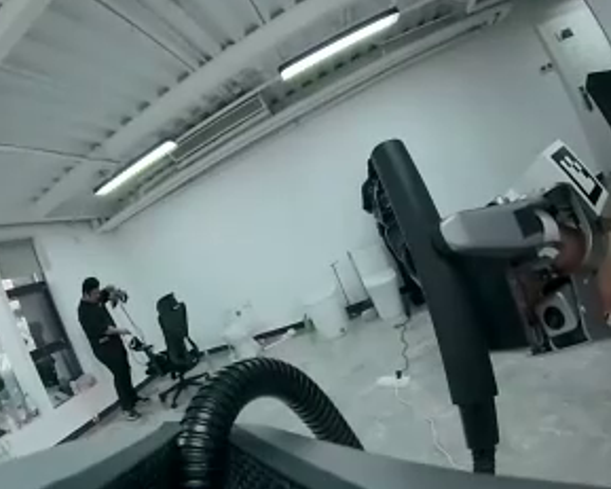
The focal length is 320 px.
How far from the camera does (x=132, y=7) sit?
4.896 feet

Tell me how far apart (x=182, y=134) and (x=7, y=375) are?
10.643ft

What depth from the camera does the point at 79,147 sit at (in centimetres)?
251.9

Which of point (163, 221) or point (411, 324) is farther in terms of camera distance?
point (163, 221)

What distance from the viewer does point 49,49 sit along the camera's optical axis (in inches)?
53.24

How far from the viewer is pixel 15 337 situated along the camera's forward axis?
7.587 feet

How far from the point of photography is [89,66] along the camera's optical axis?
1706 mm

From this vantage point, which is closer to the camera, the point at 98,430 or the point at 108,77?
the point at 108,77

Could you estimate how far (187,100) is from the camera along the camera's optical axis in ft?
8.528

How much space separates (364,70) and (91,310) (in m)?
3.971

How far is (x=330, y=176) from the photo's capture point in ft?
13.001

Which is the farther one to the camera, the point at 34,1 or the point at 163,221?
the point at 163,221

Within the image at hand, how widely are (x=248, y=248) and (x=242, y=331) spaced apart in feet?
3.557

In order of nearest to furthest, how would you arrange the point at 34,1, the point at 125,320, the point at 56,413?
the point at 34,1, the point at 56,413, the point at 125,320

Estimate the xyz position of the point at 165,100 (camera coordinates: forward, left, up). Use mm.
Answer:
(2552, 1172, 1336)

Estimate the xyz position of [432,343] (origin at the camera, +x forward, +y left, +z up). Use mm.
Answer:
(2522, -1022, -751)

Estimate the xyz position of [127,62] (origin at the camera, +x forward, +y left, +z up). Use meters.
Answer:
(1.918, 1.194, 1.388)

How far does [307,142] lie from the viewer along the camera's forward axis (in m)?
3.939

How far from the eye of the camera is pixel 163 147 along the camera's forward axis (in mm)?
2867

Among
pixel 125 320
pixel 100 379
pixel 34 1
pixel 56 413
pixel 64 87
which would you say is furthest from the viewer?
pixel 125 320

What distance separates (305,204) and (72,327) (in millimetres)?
3344

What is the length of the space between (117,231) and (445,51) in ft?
16.784

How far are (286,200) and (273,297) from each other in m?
1.270
